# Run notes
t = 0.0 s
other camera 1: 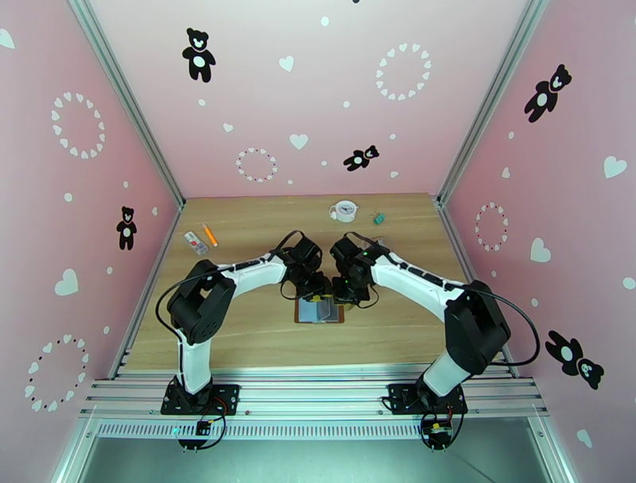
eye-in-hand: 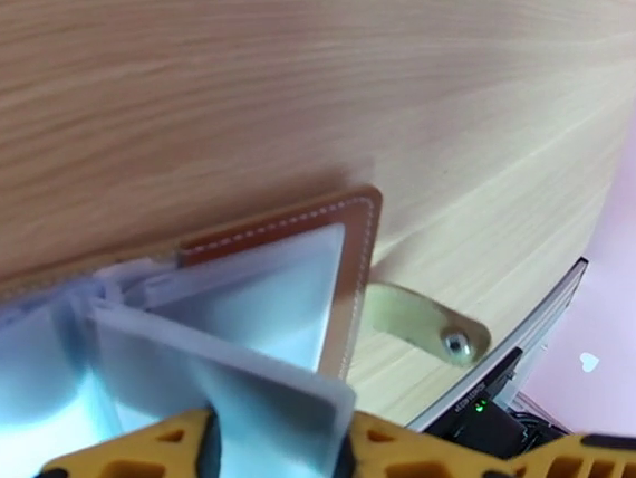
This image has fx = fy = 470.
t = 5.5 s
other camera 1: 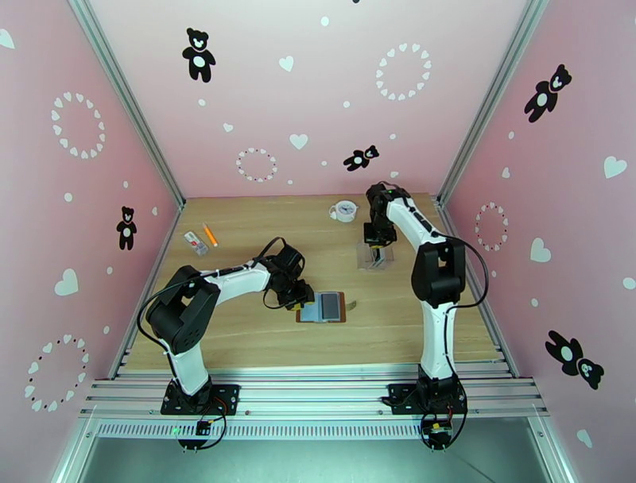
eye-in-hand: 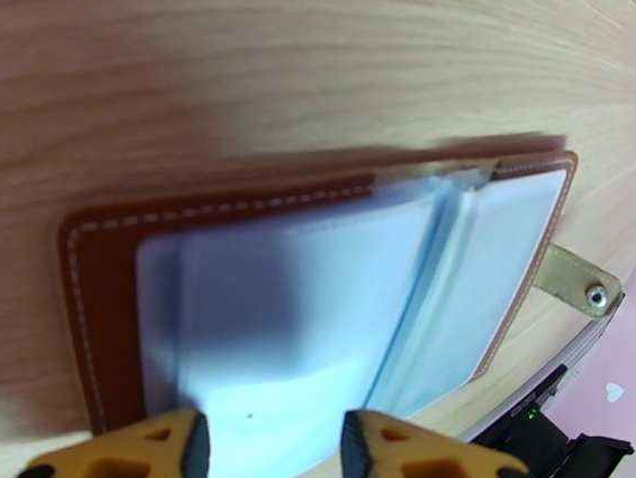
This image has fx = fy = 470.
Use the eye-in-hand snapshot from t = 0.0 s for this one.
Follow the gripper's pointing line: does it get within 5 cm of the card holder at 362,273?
yes
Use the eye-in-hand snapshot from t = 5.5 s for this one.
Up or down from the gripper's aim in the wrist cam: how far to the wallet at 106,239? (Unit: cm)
up 4.9 cm
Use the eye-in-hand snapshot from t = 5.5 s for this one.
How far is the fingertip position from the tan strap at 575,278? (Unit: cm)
roughly 13.8 cm
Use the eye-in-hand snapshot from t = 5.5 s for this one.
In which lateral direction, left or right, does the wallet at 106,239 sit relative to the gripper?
left
